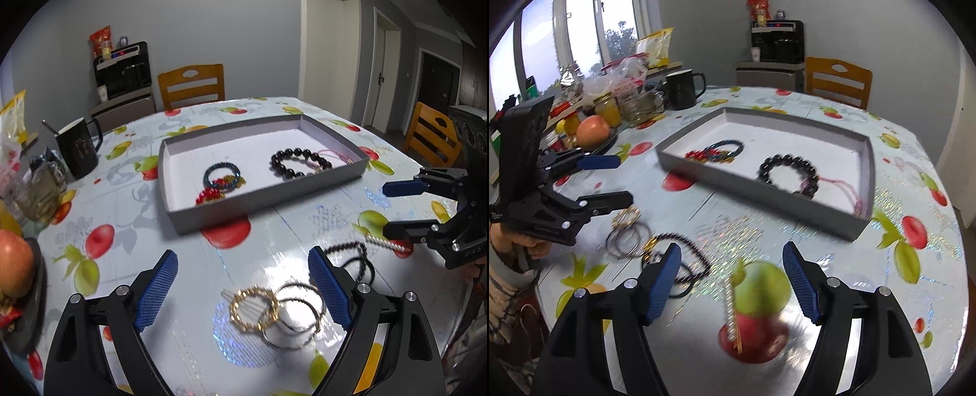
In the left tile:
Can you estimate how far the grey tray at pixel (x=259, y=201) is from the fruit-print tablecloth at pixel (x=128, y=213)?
17.3 cm
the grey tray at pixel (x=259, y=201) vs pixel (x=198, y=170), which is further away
Pixel (x=198, y=170)
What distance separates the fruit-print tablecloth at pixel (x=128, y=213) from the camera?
21.6 cm
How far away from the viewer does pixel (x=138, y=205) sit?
22.6 cm
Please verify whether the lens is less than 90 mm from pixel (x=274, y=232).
No
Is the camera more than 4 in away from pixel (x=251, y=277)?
Yes
